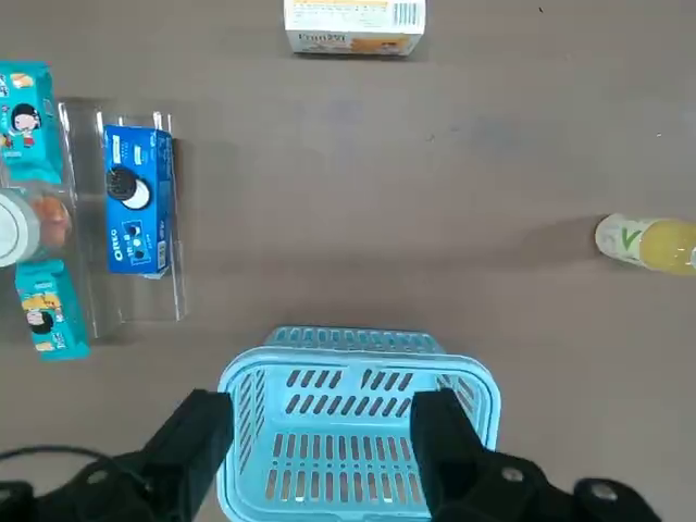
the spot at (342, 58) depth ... 56 centimeters
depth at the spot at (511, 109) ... 58 centimeters
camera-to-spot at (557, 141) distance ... 59 centimeters
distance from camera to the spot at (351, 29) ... 47 centimeters
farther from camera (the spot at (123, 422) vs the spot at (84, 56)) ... the spot at (123, 422)
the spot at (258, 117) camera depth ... 57 centimeters
